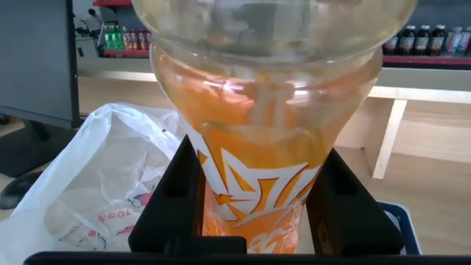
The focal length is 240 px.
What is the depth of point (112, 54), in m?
2.019
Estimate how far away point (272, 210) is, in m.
0.090
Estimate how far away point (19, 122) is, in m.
0.731
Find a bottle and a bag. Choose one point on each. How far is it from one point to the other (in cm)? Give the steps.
Bottle: pixel (422, 40), depth ~ 150.4 cm
Bag: pixel (77, 212), depth ~ 38.1 cm
Offset in the image plane ~ 161.3 cm
Depth offset = 150.4 - 38.1 = 112.3 cm
Distance = sqrt(offset in the image plane**2 + depth offset**2) = sqrt(161.3**2 + 112.3**2) = 196.5 cm
